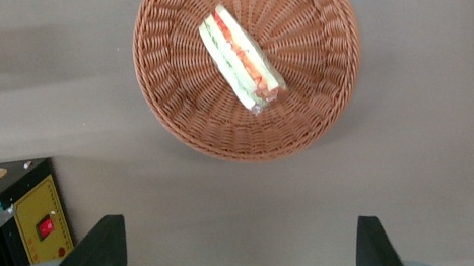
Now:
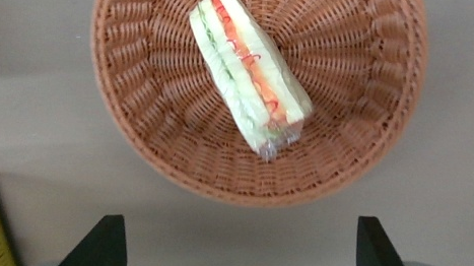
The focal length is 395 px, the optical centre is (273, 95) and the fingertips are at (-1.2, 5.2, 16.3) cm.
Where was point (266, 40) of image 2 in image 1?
[252, 41]
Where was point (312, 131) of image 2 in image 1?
[288, 107]
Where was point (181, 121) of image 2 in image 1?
[194, 105]
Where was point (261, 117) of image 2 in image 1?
[251, 87]
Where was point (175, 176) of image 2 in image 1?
[192, 143]
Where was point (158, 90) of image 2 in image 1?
[177, 84]
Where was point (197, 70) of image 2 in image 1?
[205, 67]
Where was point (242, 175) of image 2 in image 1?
[240, 141]
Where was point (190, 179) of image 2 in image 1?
[203, 144]
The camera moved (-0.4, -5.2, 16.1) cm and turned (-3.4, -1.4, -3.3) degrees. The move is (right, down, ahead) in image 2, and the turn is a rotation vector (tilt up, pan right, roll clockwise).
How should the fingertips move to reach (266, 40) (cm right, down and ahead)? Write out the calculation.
Same point in image 1: (252, 41)
Lens distortion: small
Without the rotation = (252, 41) rotated by (3.4, 1.4, 3.3) degrees = (265, 16)
Shift in y = 16 - 40 = -24 px
Pixels from centre = 16 - 95 = -79 px
Depth = (focal length * move down - pixels from centre * move ahead) / shift = (395 * (-5.2) - (-79) * 16.1) / (-24) = (-2054 - (-1271.9)) / (-24) = -782.1 / (-24) = 32.6 cm
Right of the camera = (x - centre x) * depth / focal length = (266 - 273) * 32.6 / 395 = -0.6 cm
Down from the camera = (y - centre y) * depth / focal length = (40 - 95) * 32.6 / 395 = -4.5 cm
From the fingertips = (right, down, depth) - fingertips = (-0.6, -4.5, 32.6) - (-1.2, 5.2, 16.3) = (0.6, -9.7, 16.3) cm
Between the fingers? no
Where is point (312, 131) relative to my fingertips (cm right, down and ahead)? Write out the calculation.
Same point in image 1: (288, 107)
Lens distortion: small
Without the rotation = (288, 107) rotated by (3.4, 1.4, 3.3) degrees = (298, 85)
Shift in y = 85 - 131 = -46 px
Pixels from centre = 85 - 95 = -10 px
Depth = (focal length * move down - pixels from centre * move ahead) / shift = (395 * (-5.2) - (-10) * 16.1) / (-46) = (-2054 - (-161)) / (-46) = -1893 / (-46) = 41.2 cm
Right of the camera = (x - centre x) * depth / focal length = (312 - 273) * 41.2 / 395 = 4.1 cm
Down from the camera = (y - centre y) * depth / focal length = (131 - 95) * 41.2 / 395 = 3.8 cm
From the fingertips = (right, down, depth) - fingertips = (4.1, 3.8, 41.2) - (-1.2, 5.2, 16.3) = (5.3, -1.4, 24.9) cm
Between the fingers? no
